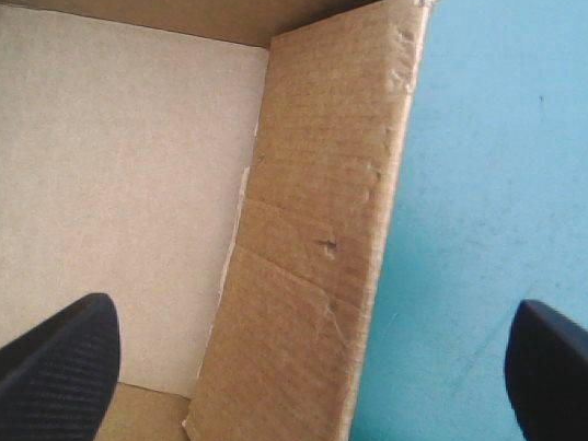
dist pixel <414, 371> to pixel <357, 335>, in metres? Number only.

0.119

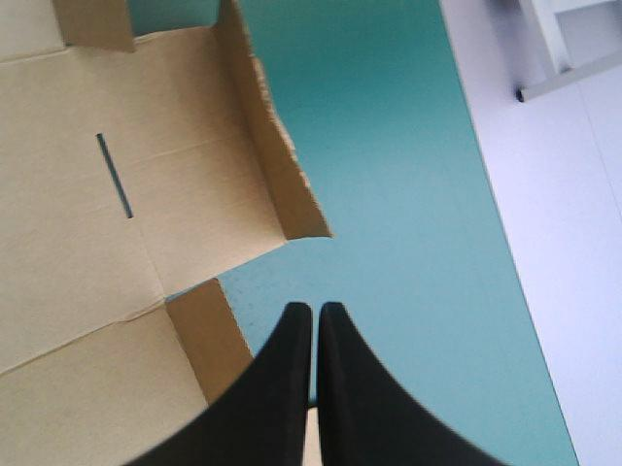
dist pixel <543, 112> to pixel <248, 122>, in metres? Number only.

1.404

